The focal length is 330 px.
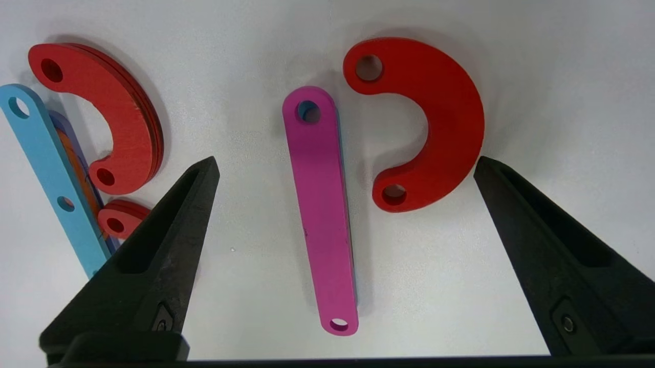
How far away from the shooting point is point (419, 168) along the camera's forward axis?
128mm

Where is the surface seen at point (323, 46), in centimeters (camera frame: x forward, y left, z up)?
(12.0, 0.0, 4.9)

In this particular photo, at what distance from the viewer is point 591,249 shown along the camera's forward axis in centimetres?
7.9

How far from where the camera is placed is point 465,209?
0.138 meters

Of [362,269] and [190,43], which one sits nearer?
[190,43]

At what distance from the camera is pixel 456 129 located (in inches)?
4.65

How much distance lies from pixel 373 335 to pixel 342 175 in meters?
0.104

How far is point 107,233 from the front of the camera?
182mm

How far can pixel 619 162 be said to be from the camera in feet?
0.386

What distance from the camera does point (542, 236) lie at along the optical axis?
0.270ft

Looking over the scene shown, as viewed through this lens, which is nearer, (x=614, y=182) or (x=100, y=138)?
(x=614, y=182)

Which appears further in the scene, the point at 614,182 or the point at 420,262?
the point at 420,262

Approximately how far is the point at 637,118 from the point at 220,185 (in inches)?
6.46

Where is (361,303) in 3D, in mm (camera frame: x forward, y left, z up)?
(175, -20, -65)

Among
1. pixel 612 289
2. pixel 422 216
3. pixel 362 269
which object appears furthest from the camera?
pixel 362 269

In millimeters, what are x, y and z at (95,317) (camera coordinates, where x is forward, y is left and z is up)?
(65, 45, -27)

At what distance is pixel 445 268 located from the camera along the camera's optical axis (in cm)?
15.4

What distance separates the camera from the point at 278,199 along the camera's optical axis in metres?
0.155

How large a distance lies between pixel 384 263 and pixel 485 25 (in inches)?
4.25

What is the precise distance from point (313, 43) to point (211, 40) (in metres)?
0.041

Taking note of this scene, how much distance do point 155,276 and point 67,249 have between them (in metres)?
0.181

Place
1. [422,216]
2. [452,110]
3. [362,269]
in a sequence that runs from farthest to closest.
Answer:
[362,269] → [422,216] → [452,110]

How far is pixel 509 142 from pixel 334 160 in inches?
2.58
